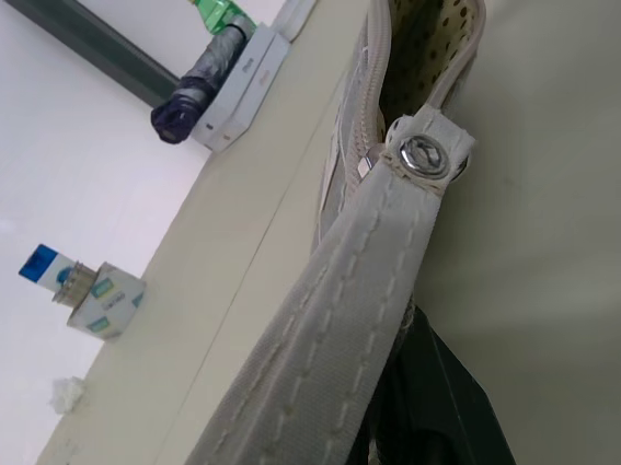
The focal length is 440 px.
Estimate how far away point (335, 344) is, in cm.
6.0
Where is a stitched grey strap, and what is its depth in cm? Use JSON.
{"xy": [267, 458], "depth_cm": 5.6}
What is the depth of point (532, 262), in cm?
11.7
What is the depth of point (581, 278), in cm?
10.3
